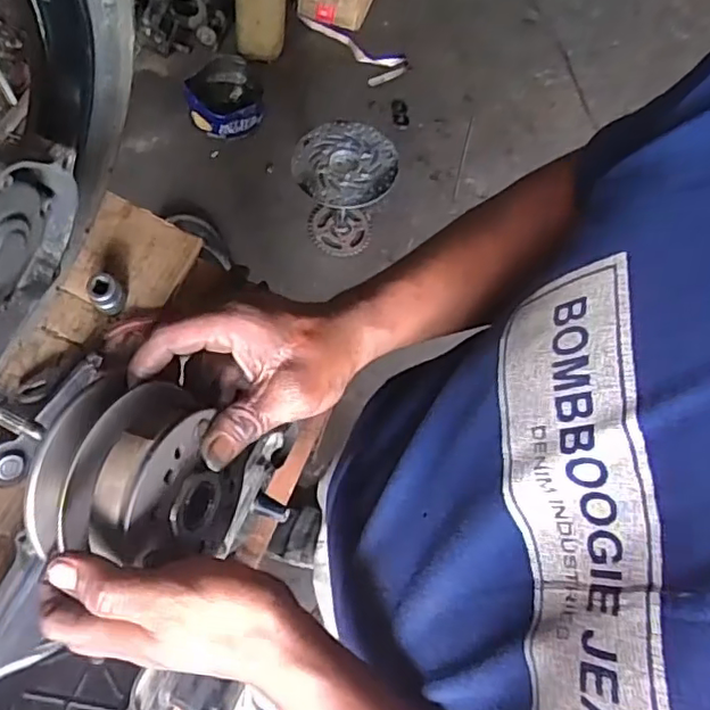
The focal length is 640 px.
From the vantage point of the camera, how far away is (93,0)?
0.422 metres

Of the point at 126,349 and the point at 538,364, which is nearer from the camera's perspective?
the point at 538,364

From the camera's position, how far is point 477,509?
301mm

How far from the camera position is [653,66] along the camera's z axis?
181.3 centimetres

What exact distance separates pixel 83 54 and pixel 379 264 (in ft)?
3.596

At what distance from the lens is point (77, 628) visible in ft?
1.014

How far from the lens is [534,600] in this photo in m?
0.279

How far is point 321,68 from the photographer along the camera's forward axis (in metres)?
1.640

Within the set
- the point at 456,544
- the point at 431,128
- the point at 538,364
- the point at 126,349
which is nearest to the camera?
the point at 538,364

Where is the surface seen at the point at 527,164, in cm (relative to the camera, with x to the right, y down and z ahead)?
(42.7, -48.5, 167.8)

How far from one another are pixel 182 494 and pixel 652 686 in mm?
220

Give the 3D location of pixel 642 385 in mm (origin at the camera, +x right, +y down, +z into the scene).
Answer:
(99, 10, 241)

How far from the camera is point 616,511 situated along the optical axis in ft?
0.813

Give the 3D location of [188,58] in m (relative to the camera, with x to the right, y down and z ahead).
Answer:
(-0.434, -0.772, 1.598)

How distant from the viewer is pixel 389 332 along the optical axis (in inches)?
15.39

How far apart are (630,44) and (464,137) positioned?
0.591 meters

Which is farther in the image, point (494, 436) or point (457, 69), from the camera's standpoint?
point (457, 69)

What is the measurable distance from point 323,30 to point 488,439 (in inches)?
65.43

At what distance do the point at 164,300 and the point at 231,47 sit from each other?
1.277 metres

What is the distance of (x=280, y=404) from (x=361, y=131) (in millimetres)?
1066

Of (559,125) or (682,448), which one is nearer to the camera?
(682,448)

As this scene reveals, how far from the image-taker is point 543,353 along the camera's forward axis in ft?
0.915

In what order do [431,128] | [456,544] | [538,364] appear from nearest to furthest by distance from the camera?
[538,364]
[456,544]
[431,128]
